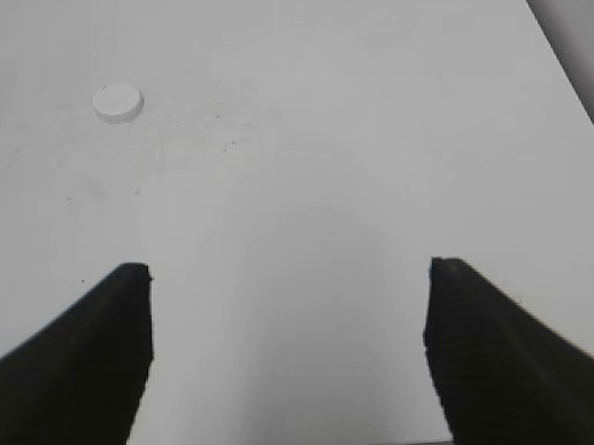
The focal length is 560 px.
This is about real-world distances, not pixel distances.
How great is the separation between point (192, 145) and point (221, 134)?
2.4 cm

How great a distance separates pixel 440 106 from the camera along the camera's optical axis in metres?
0.460

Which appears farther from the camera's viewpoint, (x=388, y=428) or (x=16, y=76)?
(x=16, y=76)

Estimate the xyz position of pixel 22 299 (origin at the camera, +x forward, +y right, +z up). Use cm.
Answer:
(35.5, -16.9, -4.7)

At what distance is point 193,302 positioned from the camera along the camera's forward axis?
1.169 feet

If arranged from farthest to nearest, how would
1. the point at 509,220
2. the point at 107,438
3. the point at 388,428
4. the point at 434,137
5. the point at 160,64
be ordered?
the point at 160,64, the point at 434,137, the point at 509,220, the point at 388,428, the point at 107,438

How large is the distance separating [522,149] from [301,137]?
6.73 inches

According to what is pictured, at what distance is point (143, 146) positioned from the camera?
1.406 feet

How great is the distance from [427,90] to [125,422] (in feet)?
1.372

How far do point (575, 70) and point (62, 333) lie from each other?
54.4cm

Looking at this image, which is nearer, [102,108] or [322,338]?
[322,338]

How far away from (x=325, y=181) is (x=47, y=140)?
0.703ft

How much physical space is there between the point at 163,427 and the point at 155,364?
0.036 metres

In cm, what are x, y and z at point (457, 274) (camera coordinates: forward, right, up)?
(11.0, 3.1, -1.0)

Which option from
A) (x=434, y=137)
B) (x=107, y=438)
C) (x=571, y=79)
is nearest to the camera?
(x=107, y=438)

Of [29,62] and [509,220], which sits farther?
[29,62]

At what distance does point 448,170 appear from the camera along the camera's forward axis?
42.1cm

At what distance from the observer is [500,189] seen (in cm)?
41.2

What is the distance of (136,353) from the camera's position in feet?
0.360

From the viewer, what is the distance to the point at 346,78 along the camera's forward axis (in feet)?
1.562

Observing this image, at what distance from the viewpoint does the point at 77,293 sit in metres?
0.358

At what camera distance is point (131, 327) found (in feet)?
0.348

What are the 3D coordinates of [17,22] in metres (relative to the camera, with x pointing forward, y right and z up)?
(0.506, -0.254, 0.182)
